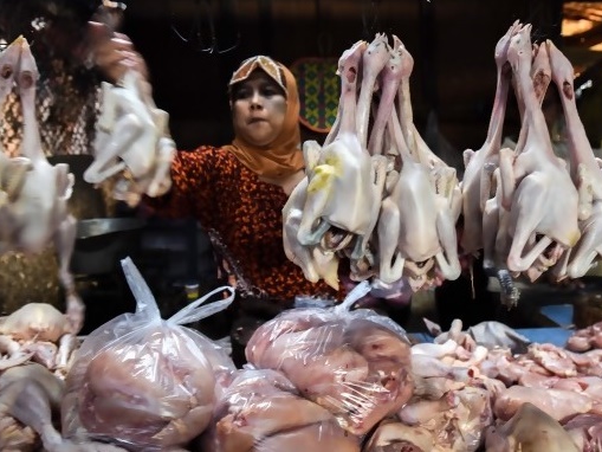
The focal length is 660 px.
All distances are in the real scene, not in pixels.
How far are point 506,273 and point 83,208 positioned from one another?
1303 millimetres

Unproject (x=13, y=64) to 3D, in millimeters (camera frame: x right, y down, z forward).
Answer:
(-515, -290, 1199)

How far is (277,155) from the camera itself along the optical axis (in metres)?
2.12

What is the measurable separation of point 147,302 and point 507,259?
74 cm

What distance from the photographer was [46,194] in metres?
1.16

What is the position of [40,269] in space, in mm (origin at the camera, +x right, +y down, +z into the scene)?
(-899, 149, 2307)

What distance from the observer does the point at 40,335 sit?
1.88 meters

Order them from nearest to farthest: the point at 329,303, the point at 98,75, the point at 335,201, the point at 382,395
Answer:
the point at 335,201, the point at 382,395, the point at 98,75, the point at 329,303

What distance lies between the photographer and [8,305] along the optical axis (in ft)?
7.71

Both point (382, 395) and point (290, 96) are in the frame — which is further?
point (290, 96)

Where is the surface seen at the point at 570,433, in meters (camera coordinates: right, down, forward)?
(0.61, 0.47, 1.47)

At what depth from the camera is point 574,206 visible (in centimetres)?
120

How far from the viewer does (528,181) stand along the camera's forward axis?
1197 mm

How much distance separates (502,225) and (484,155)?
0.57ft

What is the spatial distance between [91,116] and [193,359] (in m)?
0.97

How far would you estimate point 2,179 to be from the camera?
3.80ft

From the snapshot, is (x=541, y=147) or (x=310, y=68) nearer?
(x=541, y=147)

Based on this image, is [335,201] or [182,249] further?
[182,249]

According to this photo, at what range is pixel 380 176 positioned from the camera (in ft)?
4.01

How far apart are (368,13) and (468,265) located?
993 mm

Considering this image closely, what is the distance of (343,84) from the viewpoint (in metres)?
1.27

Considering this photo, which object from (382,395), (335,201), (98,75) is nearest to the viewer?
(335,201)

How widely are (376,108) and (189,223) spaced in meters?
1.19
